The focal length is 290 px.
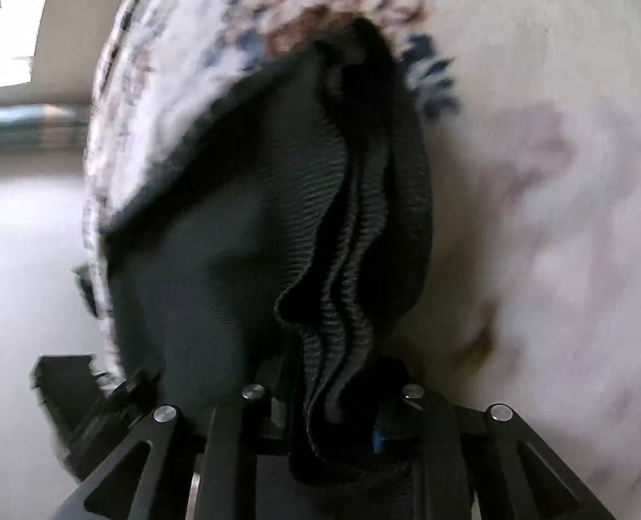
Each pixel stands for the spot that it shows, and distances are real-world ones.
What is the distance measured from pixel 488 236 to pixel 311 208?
5.7 centimetres

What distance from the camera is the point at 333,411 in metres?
0.080

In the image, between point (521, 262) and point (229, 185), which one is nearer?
point (521, 262)

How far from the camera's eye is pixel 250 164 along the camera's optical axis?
4.31 inches

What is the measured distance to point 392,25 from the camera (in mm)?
86

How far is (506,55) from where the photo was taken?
6.3 cm

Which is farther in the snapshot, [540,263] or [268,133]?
[268,133]

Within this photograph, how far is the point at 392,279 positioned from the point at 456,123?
0.056 meters

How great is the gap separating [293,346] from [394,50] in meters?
0.118

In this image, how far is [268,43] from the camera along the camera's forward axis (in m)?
0.138

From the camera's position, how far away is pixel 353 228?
0.272ft

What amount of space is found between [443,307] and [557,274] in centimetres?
4.2

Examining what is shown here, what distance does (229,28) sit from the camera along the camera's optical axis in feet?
0.532

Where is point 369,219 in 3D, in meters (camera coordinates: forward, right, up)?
(0.081, 0.014, 0.011)

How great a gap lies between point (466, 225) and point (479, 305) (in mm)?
27

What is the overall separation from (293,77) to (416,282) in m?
0.081

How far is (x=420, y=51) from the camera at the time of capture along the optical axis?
0.272 feet

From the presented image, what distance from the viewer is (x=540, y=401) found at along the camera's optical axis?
0.075 metres

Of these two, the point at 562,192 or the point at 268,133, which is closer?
the point at 562,192

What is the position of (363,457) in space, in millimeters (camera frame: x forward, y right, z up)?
(78, 13, -64)

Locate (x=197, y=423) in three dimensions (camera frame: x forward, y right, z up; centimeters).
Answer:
(6.9, -3.6, -4.7)
